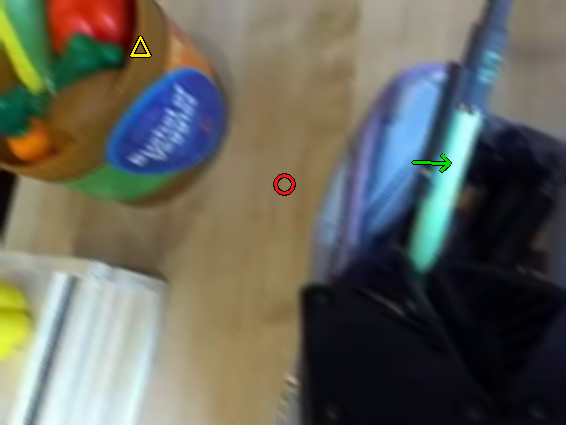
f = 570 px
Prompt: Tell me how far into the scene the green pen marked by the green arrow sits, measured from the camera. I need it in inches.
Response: 6.9in

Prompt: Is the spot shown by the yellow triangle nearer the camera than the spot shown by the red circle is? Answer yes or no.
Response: yes

